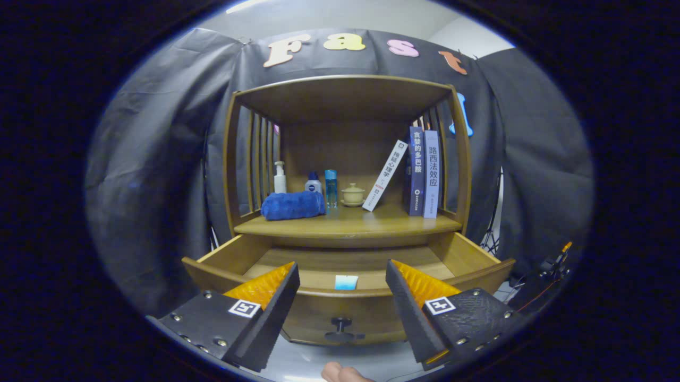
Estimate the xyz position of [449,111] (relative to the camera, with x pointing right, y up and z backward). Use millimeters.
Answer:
(542, 516, -667)

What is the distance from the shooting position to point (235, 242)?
0.315m

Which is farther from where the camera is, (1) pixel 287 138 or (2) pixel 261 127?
(1) pixel 287 138

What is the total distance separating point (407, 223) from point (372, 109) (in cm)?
42.7

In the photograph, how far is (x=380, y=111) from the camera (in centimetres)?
51.9

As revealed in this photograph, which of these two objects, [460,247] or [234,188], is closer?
[460,247]

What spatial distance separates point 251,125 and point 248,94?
114 millimetres

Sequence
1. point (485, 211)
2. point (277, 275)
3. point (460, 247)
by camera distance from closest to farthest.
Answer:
point (277, 275) → point (460, 247) → point (485, 211)

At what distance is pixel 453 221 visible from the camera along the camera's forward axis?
349 millimetres

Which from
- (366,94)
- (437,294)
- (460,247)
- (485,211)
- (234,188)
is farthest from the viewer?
(485,211)

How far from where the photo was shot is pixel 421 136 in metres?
0.399

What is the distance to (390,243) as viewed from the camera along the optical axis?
0.474 m

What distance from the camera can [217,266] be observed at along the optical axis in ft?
0.787

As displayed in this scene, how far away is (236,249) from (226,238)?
0.462 m

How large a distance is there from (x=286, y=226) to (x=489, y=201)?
1.026m

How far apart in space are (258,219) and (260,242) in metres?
0.072

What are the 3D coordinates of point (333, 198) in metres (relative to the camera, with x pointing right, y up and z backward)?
(-0.037, 0.000, -0.597)

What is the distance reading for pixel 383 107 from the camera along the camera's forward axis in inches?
18.91

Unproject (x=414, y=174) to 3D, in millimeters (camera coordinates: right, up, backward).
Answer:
(182, 71, -420)

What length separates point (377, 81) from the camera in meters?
0.315

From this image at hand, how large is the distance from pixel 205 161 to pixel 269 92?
541mm

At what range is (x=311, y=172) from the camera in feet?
2.025

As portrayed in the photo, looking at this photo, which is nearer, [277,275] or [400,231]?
[277,275]
